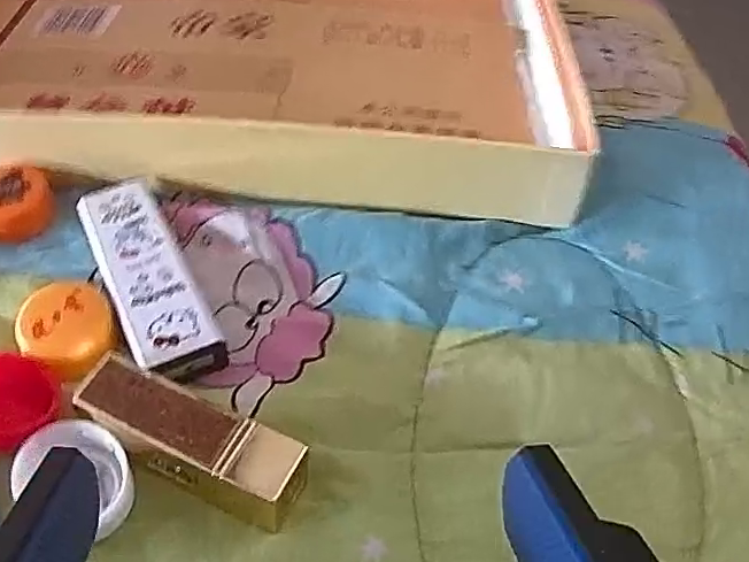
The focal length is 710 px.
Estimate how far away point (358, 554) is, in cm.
16.1
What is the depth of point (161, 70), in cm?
29.7
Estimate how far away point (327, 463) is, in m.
0.178
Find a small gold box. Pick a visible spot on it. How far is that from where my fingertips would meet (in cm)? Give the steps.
Where the fingertips would meet: at (309, 465), depth ≈ 12.9 cm
Small gold box: at (231, 461), depth ≈ 16.1 cm
Ahead = object depth - fingertip depth = 16.1 - 12.9 = 3.2 cm
Right of the fingertips ≈ -1.8 cm
Down from the fingertips ≈ 0.8 cm
Straight-line distance = √(ahead² + right² + down²) = √(3.2² + (-1.8)² + 0.8²) = 3.8 cm
